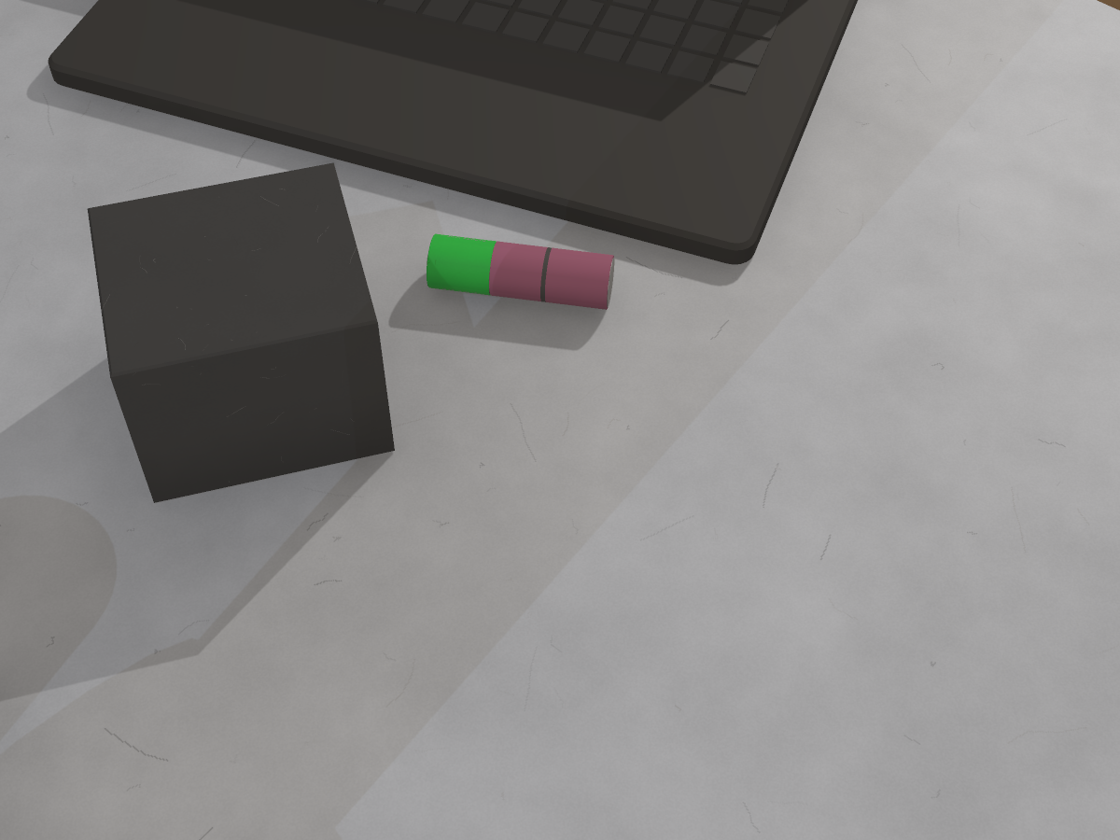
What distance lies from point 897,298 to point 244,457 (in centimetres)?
25.7

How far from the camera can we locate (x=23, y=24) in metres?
0.718

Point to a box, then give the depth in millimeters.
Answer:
[240,331], 512 millimeters

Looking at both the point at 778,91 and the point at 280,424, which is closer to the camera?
the point at 280,424

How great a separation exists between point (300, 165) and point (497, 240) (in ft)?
0.308

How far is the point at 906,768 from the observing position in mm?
497

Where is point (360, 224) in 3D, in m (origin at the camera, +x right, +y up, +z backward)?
(-0.080, 0.079, -0.641)

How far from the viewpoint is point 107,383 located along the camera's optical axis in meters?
0.591

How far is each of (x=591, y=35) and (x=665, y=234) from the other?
121 millimetres

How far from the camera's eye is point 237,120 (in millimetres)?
666

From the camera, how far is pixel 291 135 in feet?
2.168

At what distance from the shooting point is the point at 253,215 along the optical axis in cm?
54.5

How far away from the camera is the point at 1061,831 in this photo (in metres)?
0.485

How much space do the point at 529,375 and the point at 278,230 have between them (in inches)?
4.36

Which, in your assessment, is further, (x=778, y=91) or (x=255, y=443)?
(x=778, y=91)

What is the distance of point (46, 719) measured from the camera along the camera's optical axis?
1.661ft

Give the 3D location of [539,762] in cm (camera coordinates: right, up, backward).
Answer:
(-0.7, -10.7, -49.8)

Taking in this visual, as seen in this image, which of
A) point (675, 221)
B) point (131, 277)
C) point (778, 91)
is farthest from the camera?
point (778, 91)
